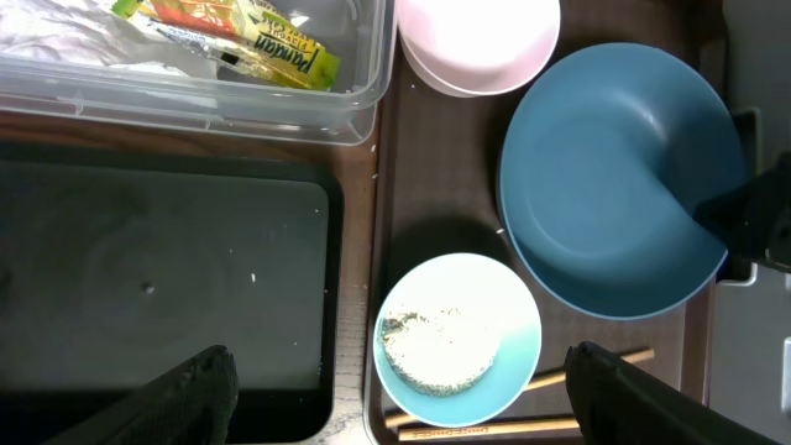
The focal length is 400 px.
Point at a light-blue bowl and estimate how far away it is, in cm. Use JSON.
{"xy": [465, 276], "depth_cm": 30.7}
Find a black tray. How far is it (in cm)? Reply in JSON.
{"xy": [119, 220], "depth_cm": 28.1}
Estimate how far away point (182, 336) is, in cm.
28.8
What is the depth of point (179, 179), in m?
0.288
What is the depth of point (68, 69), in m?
0.201
